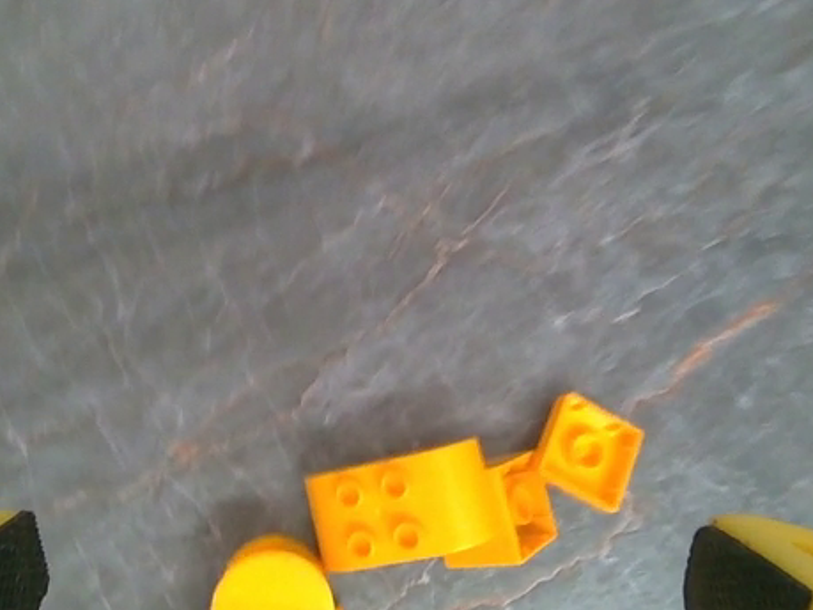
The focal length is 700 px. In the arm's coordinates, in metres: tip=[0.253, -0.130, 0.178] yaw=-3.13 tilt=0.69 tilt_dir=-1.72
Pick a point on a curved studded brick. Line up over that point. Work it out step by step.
Curved studded brick: at (410, 509)
Where the gripper would land: (318, 490)
Offset right in the picture ≈ 0.028 m
Offset up in the picture ≈ -0.005 m
Picture right, in the arm's axes = (cos(yaw), sin(yaw)) = (cos(-3.13), sin(-3.13)) = (-1.000, -0.012)
Picture up, in the arm's axes = (-sin(yaw), cos(yaw)) = (0.012, -1.000)
Move = offset right × picture right + offset up × picture up = 0.028 × (-1.000, -0.012) + (-0.005) × (0.012, -1.000) = (-0.028, 0.005) m
Goal = tip + move = (0.253, -0.130) + (-0.028, 0.005) = (0.225, -0.125) m
Length of the move = √((-0.028)² + 0.005²) = 0.028 m
Lined up to begin with (within 0.02 m)? 0.028 ≥ 0.02, so no
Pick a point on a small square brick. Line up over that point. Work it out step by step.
Small square brick: at (590, 453)
Where the gripper would land: (318, 490)
Offset right in the picture ≈ 0.098 m
Offset up in the picture ≈ 0.011 m
Picture right, in the arm's axes = (cos(yaw), sin(yaw)) = (cos(-3.13), sin(-3.13)) = (-1.000, -0.012)
Picture up, in the arm's axes = (-sin(yaw), cos(yaw)) = (0.012, -1.000)
Move = offset right × picture right + offset up × picture up = 0.098 × (-1.000, -0.012) + 0.011 × (0.012, -1.000) = (-0.098, -0.012) m
Goal = tip + move = (0.253, -0.130) + (-0.098, -0.012) = (0.155, -0.142) m
Length of the move = √((-0.098)² + (-0.012)²) = 0.099 m
Lined up to begin with (within 0.02 m)? 0.099 ≥ 0.02, so no
